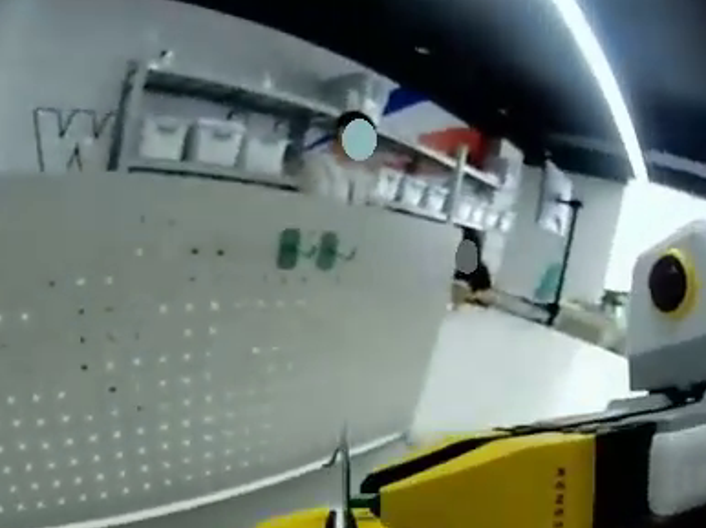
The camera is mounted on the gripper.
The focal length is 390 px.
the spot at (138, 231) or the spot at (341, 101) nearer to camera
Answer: spot at (138, 231)
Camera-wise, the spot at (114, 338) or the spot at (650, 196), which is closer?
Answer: spot at (114, 338)
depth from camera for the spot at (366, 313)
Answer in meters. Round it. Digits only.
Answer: 0.5
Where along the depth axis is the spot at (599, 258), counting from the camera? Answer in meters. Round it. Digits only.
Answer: 4.7
